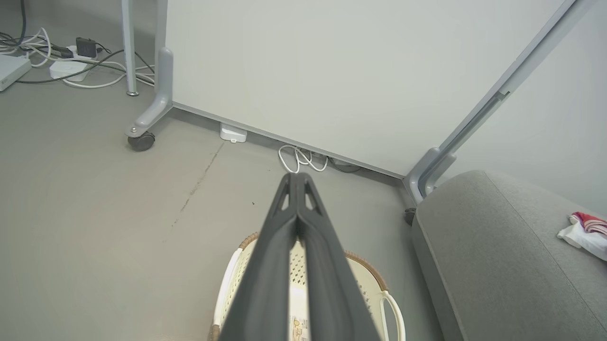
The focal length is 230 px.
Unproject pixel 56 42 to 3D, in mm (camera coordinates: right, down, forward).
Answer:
(-1065, -523, 919)

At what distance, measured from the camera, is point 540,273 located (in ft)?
1.241

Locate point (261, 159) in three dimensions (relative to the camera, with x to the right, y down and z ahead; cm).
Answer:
(-15.2, -1.4, 82.6)

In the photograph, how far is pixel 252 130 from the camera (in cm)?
83.2

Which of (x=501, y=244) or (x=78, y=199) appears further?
(x=78, y=199)

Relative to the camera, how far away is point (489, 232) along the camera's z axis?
48.4 centimetres

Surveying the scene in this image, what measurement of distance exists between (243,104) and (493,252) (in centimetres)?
76.8

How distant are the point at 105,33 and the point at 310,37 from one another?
3.871ft

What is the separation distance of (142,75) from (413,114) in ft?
3.556

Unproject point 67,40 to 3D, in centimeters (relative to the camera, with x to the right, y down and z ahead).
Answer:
(-105.2, -54.7, 95.6)

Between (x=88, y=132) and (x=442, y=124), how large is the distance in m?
1.124

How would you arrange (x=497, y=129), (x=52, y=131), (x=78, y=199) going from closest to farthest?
1. (x=78, y=199)
2. (x=52, y=131)
3. (x=497, y=129)

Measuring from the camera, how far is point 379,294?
0.433 m

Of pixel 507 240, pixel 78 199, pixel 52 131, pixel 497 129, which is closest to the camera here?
pixel 507 240

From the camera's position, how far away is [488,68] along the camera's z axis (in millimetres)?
672

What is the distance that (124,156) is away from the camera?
634 mm

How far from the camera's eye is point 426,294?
0.647 metres

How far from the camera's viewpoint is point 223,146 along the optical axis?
2.650ft

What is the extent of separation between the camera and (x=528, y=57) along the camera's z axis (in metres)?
0.648

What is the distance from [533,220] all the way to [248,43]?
801 mm

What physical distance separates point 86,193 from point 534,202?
1024mm

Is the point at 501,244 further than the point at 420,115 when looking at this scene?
No

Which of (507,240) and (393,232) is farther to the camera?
(393,232)
